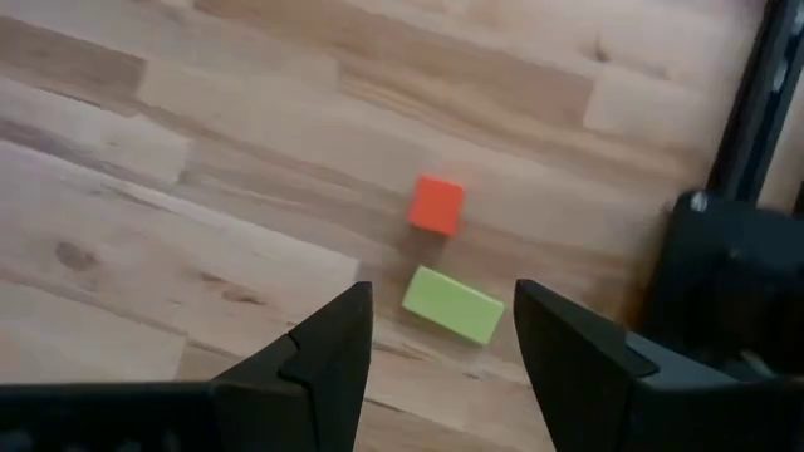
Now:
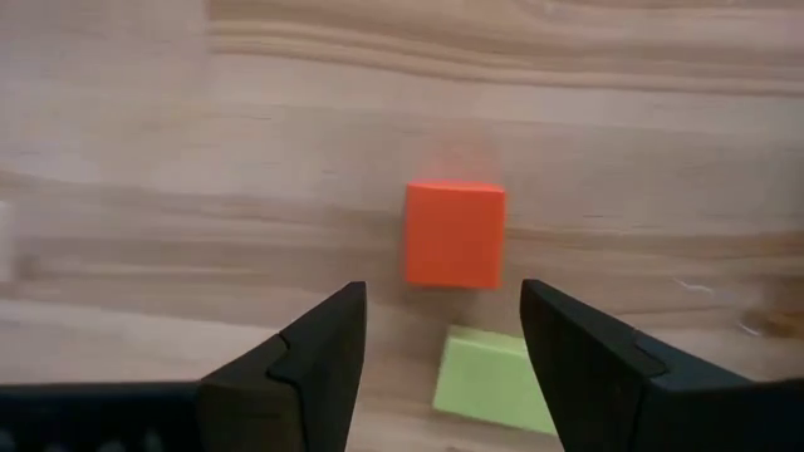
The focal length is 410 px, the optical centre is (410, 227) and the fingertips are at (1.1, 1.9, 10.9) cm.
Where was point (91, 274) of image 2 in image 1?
[222, 190]
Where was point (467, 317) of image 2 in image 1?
[434, 260]
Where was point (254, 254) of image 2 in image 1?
[326, 201]
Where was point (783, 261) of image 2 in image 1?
[605, 269]
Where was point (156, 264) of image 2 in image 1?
[264, 193]
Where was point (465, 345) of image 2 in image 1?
[430, 272]
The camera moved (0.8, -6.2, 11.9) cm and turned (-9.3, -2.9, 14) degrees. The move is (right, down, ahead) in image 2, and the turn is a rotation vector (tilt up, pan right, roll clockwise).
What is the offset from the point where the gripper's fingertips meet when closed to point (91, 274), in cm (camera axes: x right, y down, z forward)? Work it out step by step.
Same point in image 1: (222, 190)
Lens distortion: small
Corrected for the turn = (222, 190) rotated by (9.3, 2.9, -14) degrees = (232, 168)
Parallax in x = 232 − 91 = 141 px
Pixels from centre = 232 − 410 = -178 px
Depth = (focal length × move right − pixels from centre × move ahead) ÷ parallax = (410 × 0.8 − (-178) × 11.9) ÷ 141 = (328 − (-2118.2)) ÷ 141 = 2446.2 ÷ 141 = 17.3 cm
Right of the camera ≈ -13.7 cm
Down from the camera ≈ 2.0 cm
From the fingertips = (right, down, depth) − fingertips = (-13.7, 2.0, 17.3) − (1.1, 1.9, 10.9) = (-14.8, 0.1, 6.4) cm
Between the fingers? no
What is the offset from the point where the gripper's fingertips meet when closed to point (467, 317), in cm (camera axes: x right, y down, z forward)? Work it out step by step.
Same point in image 1: (434, 260)
Lens distortion: small
Corrected for the turn = (434, 260) rotated by (9.3, 2.9, -14) degrees = (454, 185)
Parallax in y = 185 − 317 = -132 px
Pixels from centre = 185 − 227 = -42 px
Depth = (focal length × move down − pixels from centre × move ahead) ÷ parallax = (410 × (-6.2) − (-42) × 11.9) ÷ (-132) = (-2542 − (-499.8)) ÷ (-132) = -2042.2 ÷ (-132) = 15.5 cm
Right of the camera = (x − centre x) × depth ÷ focal length = (467 − 410) × 15.5 ÷ 410 = 2.2 cm
Down from the camera = (y − centre y) × depth ÷ focal length = (317 − 227) × 15.5 ÷ 410 = 3.4 cm
From the fingertips = (right, down, depth) − fingertips = (2.2, 3.4, 15.5) − (1.1, 1.9, 10.9) = (1.1, 1.5, 4.6) cm
Between the fingers? no
